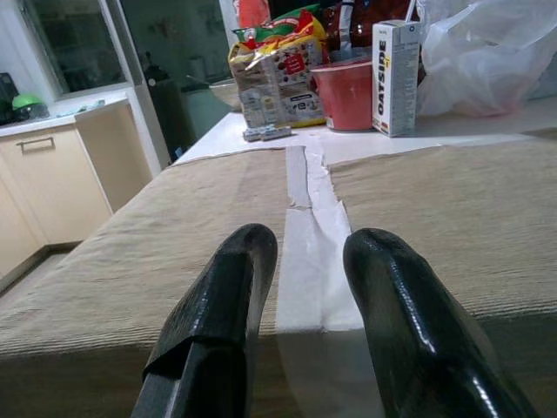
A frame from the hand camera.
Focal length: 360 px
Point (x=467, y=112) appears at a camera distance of 41 cm.
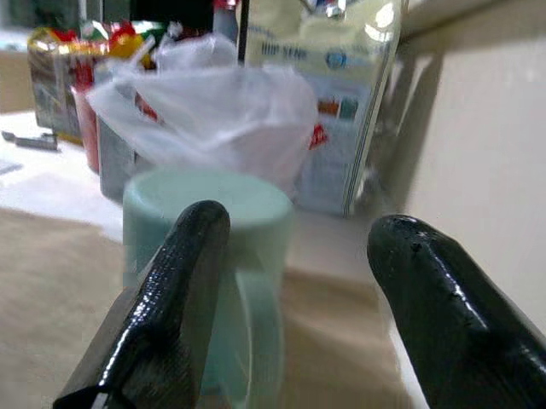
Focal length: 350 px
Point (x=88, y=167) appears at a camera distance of 40 cm.
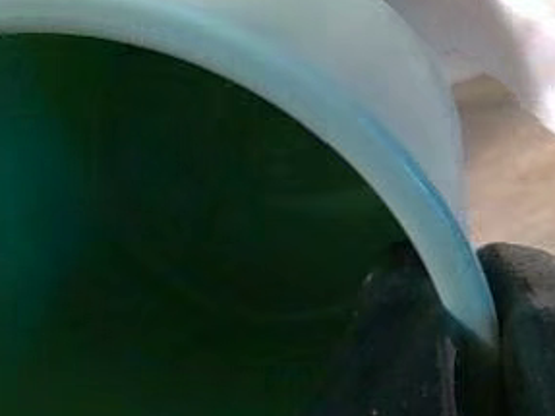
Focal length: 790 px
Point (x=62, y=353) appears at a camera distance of 14 cm.
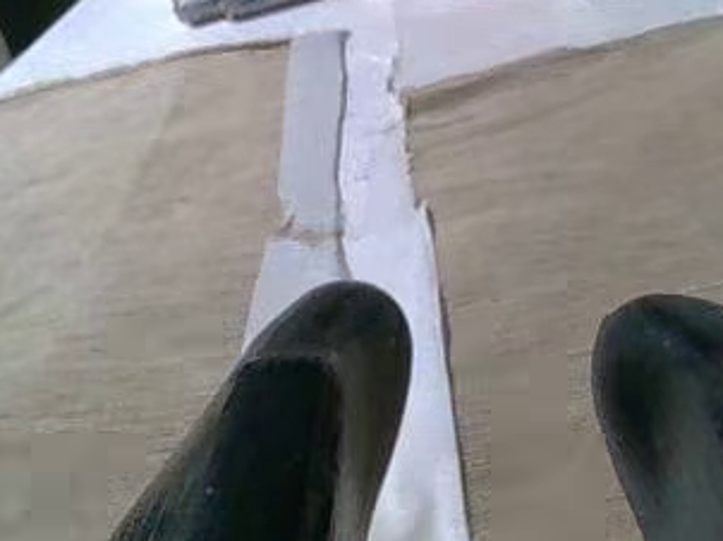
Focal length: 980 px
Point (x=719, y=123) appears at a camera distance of 26 cm.
